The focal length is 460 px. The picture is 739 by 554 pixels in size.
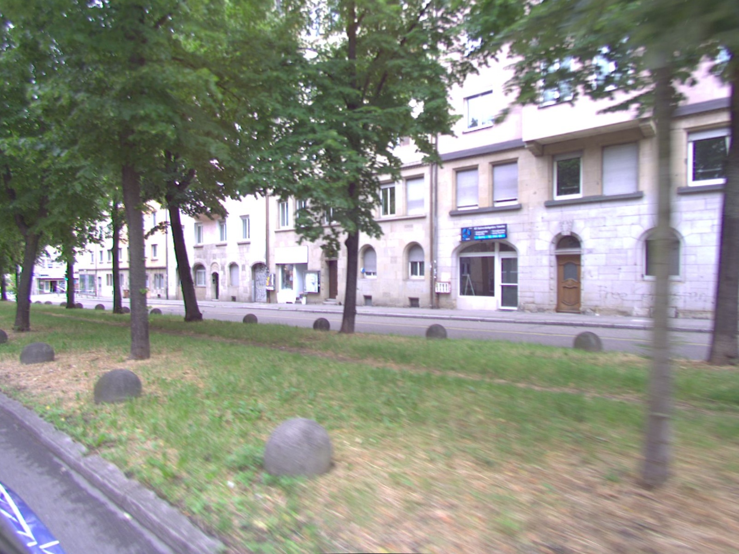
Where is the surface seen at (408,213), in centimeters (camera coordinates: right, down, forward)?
(196, -306, 2262)

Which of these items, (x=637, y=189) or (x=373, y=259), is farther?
(x=373, y=259)

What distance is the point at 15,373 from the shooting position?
7360mm

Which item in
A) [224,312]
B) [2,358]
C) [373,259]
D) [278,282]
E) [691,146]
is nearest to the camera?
[691,146]

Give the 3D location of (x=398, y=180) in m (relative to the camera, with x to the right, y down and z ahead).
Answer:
(0.61, -1.95, 9.54)

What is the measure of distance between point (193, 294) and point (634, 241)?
15416mm

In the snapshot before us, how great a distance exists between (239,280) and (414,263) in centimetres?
1434

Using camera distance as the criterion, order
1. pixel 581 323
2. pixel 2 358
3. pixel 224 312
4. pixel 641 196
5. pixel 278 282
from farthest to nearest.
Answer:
pixel 278 282, pixel 224 312, pixel 641 196, pixel 581 323, pixel 2 358

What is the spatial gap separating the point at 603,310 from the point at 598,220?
315 cm

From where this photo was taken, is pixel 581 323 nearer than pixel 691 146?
No

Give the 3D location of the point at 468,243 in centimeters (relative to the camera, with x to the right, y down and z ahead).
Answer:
(439, -144, 2032)

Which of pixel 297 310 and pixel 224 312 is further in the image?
pixel 224 312

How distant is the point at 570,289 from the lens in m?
17.7

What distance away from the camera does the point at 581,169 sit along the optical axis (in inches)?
678

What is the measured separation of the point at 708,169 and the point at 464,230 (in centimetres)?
979

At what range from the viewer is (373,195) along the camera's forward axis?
9.75m

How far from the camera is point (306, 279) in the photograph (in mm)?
27657

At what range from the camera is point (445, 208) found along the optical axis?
2093 cm

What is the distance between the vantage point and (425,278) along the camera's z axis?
21786 millimetres

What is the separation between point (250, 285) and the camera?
3222 centimetres

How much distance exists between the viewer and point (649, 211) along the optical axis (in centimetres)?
1550

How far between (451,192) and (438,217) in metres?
1.24

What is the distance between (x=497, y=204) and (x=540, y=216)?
2.11 metres
